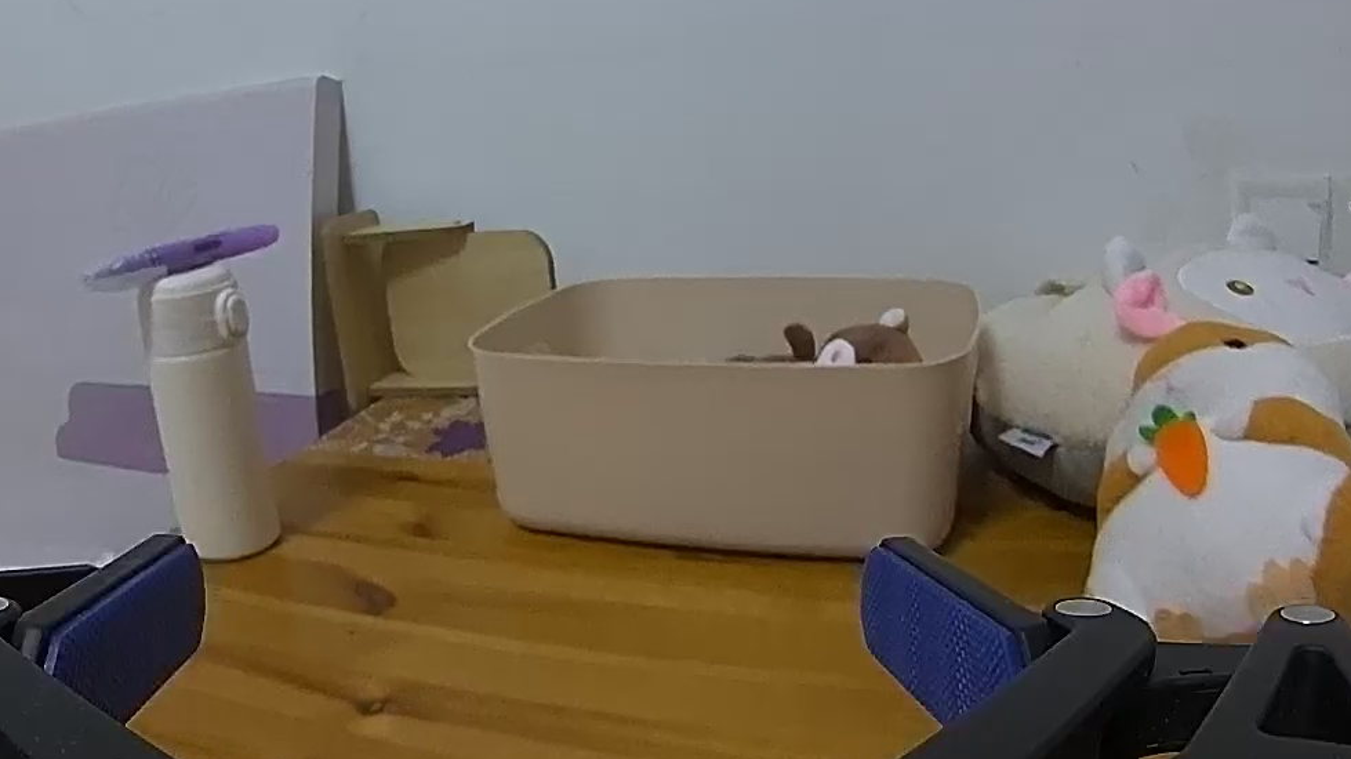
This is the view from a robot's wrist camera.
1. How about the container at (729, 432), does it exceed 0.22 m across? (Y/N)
Y
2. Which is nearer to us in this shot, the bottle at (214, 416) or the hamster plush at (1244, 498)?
The hamster plush
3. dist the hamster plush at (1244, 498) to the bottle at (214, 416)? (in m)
Approximately 0.548 m
